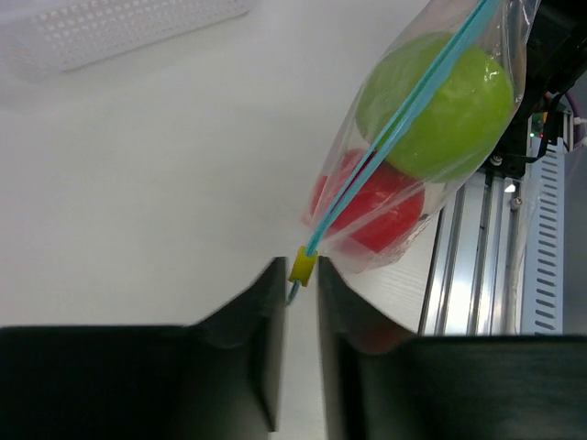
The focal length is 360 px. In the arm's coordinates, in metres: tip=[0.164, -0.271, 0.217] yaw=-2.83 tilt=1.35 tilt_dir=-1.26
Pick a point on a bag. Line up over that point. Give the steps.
Bag: at (437, 103)
Where the gripper would land: (299, 341)
Gap right in the image ≈ 0.067 m
Gap up in the image ≈ 0.079 m
Image right, in the arm's axes = (cos(yaw), sin(yaw)) = (cos(-2.83), sin(-2.83)) = (-0.952, -0.307)
Image up, in the arm's axes = (-sin(yaw), cos(yaw)) = (0.307, -0.952)
Move = gap right · image right + gap up · image up = 0.067 · (-0.952, -0.307) + 0.079 · (0.307, -0.952) = (-0.040, -0.096) m
Goal = tip + move = (0.164, -0.271) + (-0.040, -0.096) = (0.124, -0.367) m
Length of the move = √((-0.040)² + (-0.096)²) = 0.104 m
Lined up before moving (within 0.02 m)? 0.104 ≥ 0.02, so no
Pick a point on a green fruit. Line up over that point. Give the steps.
Green fruit: at (457, 130)
Where the gripper would land: (299, 341)
Gap right in the image ≈ 0.077 m
Gap up in the image ≈ 0.069 m
Image right, in the arm's axes = (cos(yaw), sin(yaw)) = (cos(-2.83), sin(-2.83)) = (-0.952, -0.307)
Image up, in the arm's axes = (-sin(yaw), cos(yaw)) = (0.307, -0.952)
Move = gap right · image right + gap up · image up = 0.077 · (-0.952, -0.307) + 0.069 · (0.307, -0.952) = (-0.052, -0.089) m
Goal = tip + move = (0.164, -0.271) + (-0.052, -0.089) = (0.112, -0.360) m
Length of the move = √((-0.052)² + (-0.089)²) = 0.103 m
Lined up before moving (within 0.02 m)? 0.103 ≥ 0.02, so no
